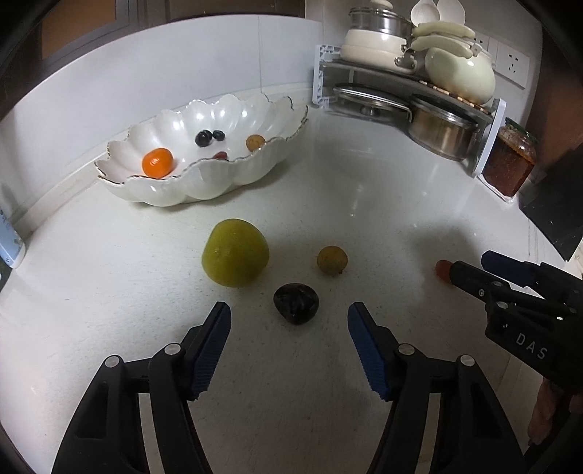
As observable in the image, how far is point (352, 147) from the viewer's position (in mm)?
320

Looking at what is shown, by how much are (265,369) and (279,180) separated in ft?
0.654

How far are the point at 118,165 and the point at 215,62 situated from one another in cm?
27.2

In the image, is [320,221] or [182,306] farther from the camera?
[320,221]

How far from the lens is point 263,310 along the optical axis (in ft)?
0.499

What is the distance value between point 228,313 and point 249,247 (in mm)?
46

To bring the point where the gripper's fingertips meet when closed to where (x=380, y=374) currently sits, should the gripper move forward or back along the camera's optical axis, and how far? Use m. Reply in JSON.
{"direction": "back", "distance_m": 0.065}

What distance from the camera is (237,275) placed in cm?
14.0

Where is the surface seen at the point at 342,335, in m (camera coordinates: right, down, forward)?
(0.036, 0.059, 0.139)

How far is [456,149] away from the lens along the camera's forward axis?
31.3 centimetres

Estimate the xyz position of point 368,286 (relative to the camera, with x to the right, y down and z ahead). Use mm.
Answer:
(61, 30, 164)

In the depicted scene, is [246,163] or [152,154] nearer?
[246,163]

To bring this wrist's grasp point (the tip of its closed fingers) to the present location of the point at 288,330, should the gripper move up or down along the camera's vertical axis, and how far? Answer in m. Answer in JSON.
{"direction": "down", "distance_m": 0.021}

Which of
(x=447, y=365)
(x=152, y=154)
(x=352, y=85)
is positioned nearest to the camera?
(x=447, y=365)

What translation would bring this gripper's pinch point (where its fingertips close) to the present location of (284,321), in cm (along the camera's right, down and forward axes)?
(-0.3, 1.5, 1.6)

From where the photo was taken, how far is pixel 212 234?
142 mm

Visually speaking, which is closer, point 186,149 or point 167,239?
point 167,239

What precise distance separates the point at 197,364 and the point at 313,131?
390 millimetres

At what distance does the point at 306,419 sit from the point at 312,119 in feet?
1.537

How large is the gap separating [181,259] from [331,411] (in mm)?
164

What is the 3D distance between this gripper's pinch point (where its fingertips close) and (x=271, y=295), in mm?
32

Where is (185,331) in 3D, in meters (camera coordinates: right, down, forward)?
(-0.073, 0.059, 0.139)

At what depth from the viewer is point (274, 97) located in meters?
0.420

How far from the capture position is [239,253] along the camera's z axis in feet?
0.447

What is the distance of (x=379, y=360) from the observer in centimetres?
7.0

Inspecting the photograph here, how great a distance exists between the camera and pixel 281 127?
0.277 metres

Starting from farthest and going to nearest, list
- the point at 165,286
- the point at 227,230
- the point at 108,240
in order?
the point at 108,240 → the point at 165,286 → the point at 227,230
